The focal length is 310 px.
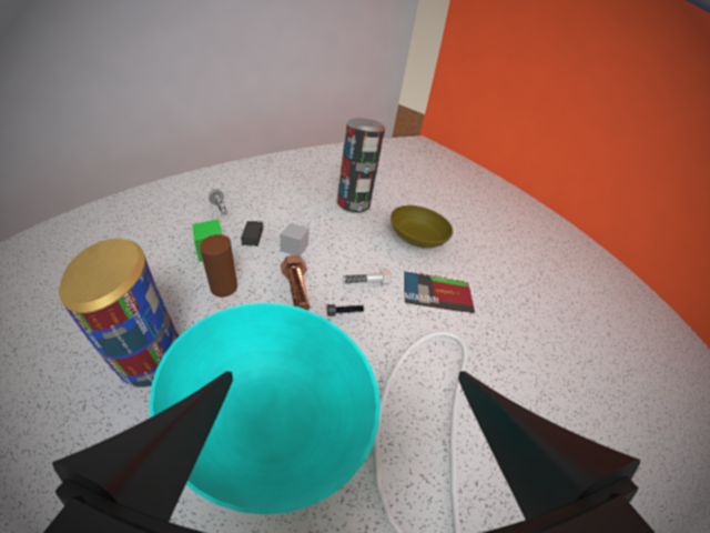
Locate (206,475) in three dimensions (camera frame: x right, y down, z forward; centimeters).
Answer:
(-9.5, 13.4, 14.8)

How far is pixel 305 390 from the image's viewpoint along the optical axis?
23.4 cm

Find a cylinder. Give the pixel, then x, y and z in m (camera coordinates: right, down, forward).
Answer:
(219, 264), at (-0.128, -0.002, 0.270)

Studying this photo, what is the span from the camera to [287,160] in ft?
1.873

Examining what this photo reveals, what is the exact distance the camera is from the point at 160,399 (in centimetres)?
16.5

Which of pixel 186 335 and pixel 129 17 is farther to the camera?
pixel 129 17

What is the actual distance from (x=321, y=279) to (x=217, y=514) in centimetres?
25.5

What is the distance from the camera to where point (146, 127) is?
0.495 m

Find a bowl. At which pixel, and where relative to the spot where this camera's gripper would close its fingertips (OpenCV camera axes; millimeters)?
(274,405), offset (-60, 65, 103)

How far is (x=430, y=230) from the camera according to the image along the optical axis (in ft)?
1.437

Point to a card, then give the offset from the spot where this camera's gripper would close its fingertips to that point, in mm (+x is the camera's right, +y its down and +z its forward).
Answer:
(437, 292), offset (100, -16, 231)

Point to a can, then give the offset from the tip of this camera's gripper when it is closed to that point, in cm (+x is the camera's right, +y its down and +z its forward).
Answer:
(119, 308), offset (-14.6, -2.0, 3.5)

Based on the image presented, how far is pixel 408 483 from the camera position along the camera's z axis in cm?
18.9

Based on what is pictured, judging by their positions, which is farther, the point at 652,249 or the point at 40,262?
the point at 652,249

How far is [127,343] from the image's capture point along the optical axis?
0.556 feet

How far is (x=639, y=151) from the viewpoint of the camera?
39.1 cm

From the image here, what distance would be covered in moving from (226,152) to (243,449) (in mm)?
664

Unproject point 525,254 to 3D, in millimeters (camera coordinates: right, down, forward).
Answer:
(275, -19, 442)

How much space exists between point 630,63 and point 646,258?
0.404 meters

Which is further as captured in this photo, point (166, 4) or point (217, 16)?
point (217, 16)

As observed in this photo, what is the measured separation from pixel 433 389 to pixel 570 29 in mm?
734

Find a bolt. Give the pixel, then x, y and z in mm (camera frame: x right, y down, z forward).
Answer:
(295, 273), at (-62, 7, 313)
